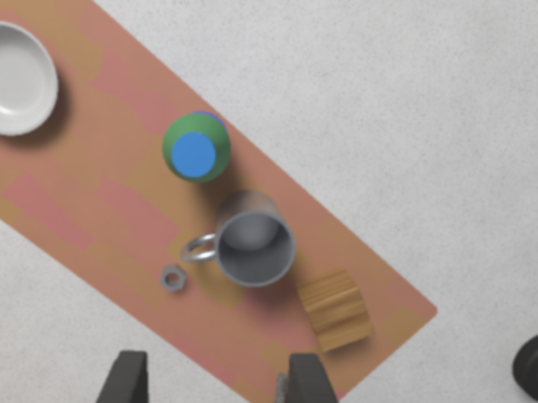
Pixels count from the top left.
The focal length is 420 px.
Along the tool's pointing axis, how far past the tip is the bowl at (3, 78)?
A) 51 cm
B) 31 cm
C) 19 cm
B)
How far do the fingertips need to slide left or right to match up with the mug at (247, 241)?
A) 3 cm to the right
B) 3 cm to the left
A)
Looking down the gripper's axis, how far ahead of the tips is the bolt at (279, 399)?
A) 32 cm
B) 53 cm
A)
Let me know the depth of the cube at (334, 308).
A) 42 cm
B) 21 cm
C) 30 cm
A)
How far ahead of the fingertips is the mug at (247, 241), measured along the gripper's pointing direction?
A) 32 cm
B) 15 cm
A)
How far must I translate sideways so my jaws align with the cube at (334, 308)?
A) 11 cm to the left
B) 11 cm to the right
B)
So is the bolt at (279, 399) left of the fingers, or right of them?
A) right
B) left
A)
